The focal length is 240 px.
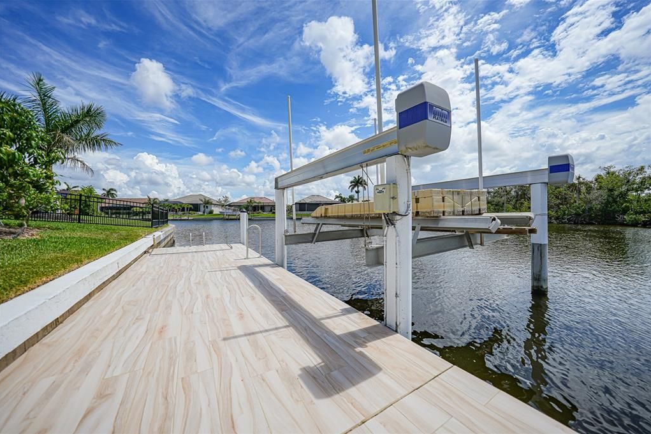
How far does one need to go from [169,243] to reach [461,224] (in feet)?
42.8

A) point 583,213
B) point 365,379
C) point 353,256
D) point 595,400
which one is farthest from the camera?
point 583,213

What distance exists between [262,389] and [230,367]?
417 mm

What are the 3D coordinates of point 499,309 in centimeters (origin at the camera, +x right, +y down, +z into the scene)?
(374, 198, 522)

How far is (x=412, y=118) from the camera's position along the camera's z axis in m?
2.42

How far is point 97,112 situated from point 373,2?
40.8 ft

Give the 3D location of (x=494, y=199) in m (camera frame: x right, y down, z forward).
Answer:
(19.47, -2.00, 28.02)

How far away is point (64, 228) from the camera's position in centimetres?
737

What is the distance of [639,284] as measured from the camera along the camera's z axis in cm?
634

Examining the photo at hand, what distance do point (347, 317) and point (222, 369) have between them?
158 centimetres

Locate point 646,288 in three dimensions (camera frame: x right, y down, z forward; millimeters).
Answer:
(8027, 1795, 6075)

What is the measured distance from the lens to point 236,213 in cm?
5124

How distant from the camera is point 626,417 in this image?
2.55 metres

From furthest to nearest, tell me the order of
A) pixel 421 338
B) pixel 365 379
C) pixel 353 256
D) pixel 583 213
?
pixel 583 213
pixel 353 256
pixel 421 338
pixel 365 379

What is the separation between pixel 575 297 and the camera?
5.75m

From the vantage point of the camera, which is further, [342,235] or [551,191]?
[551,191]

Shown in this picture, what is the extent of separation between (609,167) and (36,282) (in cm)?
4608

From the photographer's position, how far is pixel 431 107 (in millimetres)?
2334

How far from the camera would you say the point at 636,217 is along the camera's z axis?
20693 mm

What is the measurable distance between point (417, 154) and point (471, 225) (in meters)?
1.74

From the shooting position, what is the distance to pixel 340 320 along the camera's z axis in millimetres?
3054

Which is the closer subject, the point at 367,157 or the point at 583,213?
the point at 367,157

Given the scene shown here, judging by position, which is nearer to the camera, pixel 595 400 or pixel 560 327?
pixel 595 400
